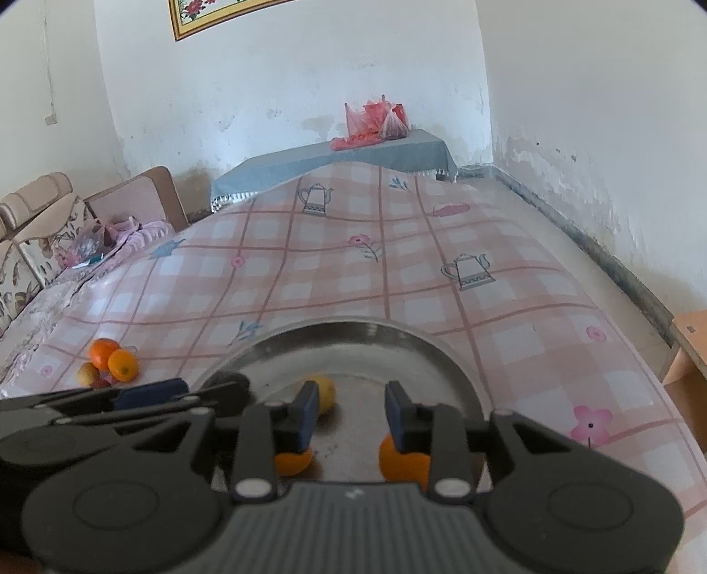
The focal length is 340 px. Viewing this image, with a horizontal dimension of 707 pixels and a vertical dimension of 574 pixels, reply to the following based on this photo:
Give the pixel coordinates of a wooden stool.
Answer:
(693, 355)

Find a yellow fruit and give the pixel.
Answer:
[324,394]

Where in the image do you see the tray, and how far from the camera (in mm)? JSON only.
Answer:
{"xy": [356, 328], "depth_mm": 255}

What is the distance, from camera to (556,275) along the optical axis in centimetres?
28.3

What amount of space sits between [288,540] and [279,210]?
1.537 ft

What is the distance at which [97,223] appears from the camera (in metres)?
1.33

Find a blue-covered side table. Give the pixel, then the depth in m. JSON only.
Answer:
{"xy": [419, 153], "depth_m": 1.590}

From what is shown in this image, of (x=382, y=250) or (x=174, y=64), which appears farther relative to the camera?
(x=174, y=64)

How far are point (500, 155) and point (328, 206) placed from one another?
208.5 centimetres

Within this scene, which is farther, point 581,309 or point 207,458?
point 581,309

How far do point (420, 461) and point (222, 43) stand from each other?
2667 millimetres

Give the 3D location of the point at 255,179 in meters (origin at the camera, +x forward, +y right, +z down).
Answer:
(1.698, -0.520, -0.581)

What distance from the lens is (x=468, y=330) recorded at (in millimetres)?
254

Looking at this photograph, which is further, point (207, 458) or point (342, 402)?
point (342, 402)

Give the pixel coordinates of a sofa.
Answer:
[35,246]

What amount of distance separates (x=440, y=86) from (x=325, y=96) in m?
0.80

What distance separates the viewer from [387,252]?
1.321 feet

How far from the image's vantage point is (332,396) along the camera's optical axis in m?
0.22

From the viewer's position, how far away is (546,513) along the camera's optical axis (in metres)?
0.04

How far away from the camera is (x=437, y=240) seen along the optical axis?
39.8cm

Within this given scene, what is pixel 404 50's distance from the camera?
1.88m

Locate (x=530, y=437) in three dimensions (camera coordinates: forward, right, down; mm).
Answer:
(72, 46, 38)
